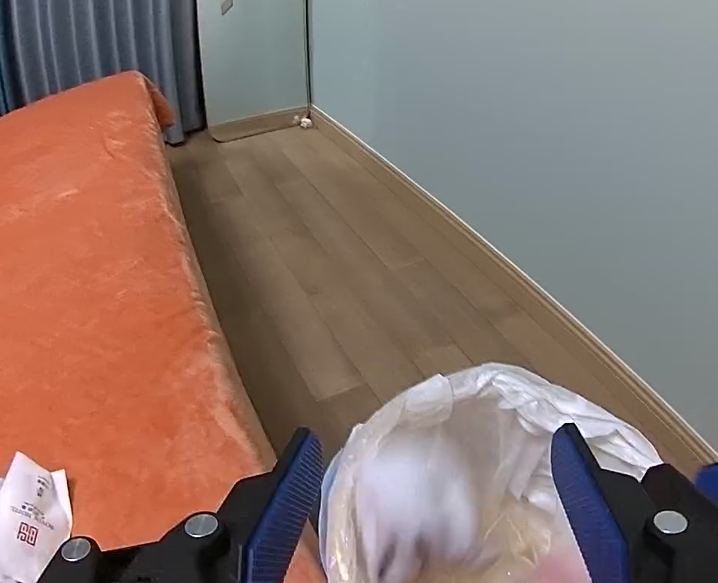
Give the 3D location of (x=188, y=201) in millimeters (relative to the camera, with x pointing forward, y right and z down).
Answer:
(1546, -610, -316)

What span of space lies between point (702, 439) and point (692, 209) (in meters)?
0.51

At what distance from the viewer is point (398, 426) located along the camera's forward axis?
0.32 meters

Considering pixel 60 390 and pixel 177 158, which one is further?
pixel 177 158

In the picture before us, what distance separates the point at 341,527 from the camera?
258 mm

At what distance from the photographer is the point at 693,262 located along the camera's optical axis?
2.320 ft

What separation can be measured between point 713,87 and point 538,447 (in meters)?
0.69

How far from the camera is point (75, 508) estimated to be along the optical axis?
287 mm

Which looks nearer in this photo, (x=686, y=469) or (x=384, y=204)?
(x=686, y=469)

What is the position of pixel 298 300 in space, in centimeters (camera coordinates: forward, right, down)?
(117.5, -15.5, 2.3)

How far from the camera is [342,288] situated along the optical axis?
1219 millimetres

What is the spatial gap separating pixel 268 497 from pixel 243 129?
2.11 meters

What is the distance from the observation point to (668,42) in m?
0.60

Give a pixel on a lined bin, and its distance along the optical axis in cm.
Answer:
(478,575), 38.8 cm

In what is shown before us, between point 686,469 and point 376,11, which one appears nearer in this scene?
point 686,469

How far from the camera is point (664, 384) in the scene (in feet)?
2.75

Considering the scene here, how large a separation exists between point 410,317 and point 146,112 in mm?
827

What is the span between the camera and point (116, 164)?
2.338 ft

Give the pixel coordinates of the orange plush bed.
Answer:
(19,289)
